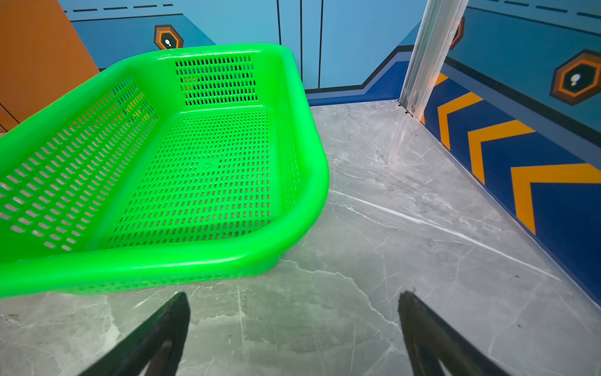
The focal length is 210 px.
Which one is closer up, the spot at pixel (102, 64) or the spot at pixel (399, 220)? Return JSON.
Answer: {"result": "spot at pixel (399, 220)"}
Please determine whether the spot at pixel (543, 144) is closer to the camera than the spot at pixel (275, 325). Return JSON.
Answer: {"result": false}
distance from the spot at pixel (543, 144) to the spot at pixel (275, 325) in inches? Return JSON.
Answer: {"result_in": 13.6}
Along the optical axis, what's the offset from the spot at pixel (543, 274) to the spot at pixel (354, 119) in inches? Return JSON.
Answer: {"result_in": 7.4}
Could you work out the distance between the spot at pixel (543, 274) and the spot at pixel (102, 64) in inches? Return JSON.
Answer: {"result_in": 25.1}
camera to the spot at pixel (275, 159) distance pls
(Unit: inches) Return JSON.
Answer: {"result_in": 11.6}
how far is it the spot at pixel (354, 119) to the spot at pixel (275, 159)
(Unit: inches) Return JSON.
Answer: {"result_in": 6.7}
